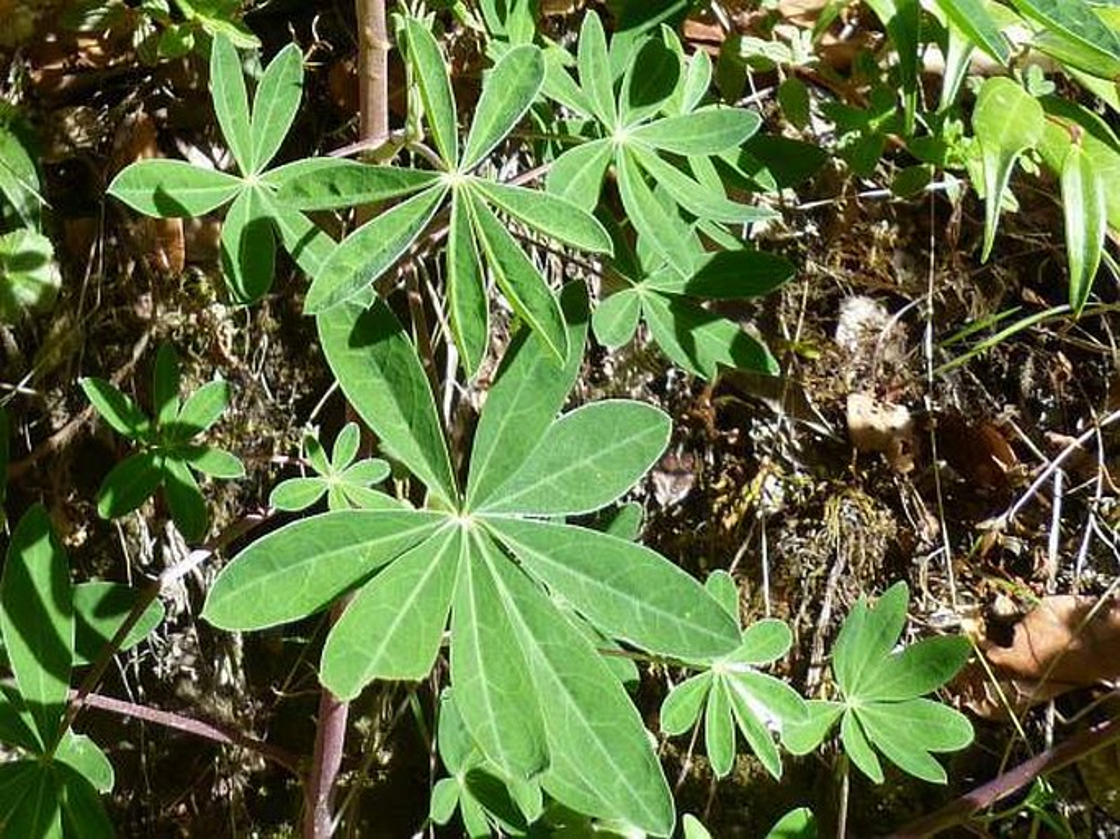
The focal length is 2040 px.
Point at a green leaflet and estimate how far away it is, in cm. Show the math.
Location: (623, 589)
Edges: (486, 517), (734, 645)
Size in the image = sqrt((734 - 486)^2 + (645 - 517)^2) = 279 px
Actual size: about 4.8 cm
Distance from the camera = focal length * actual size / size in the image = 2040 * 4.8 / 279 = 35.1 cm
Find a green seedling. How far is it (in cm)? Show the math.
Location: (738, 692)
Edges: (728, 774), (730, 576)
Size in the image = sqrt((730 - 728)^2 + (774 - 576)^2) = 198 px
Actual size: about 4.2 cm
Distance from the camera = focal length * actual size / size in the image = 2040 * 4.2 / 198 = 43.3 cm
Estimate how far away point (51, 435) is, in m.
0.485
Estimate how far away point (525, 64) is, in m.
0.364
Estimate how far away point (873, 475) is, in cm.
52.3
